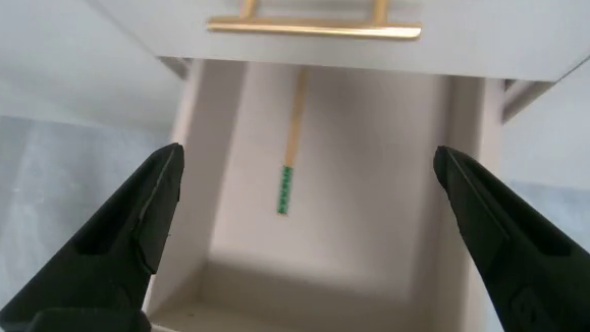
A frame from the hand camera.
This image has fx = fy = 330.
(1) Depth of the chopsticks at [290, 148] from the viewer?
Solution: about 50.1 cm
(2) is the spot at [24, 200] behind the spot at [387, 166] depth-wise
Reply YES or NO.
Solution: YES
(3) Of the spot at [35, 162] and the spot at [374, 259], which one is farther from the camera?
Solution: the spot at [35, 162]
(4) Checking: how far is the drawer floor at [390, 215] from the chopsticks at [290, 148]?
Solution: about 17.1 cm
(5) So how far away from us is the spot at [259, 200] in this picture?
Solution: about 50.3 cm
(6) How far is the drawer floor at [390, 215] from me, looking through this camera?
Solution: about 46.3 cm
(7) What is the depth value of the spot at [325, 103]?
Solution: about 50.1 cm
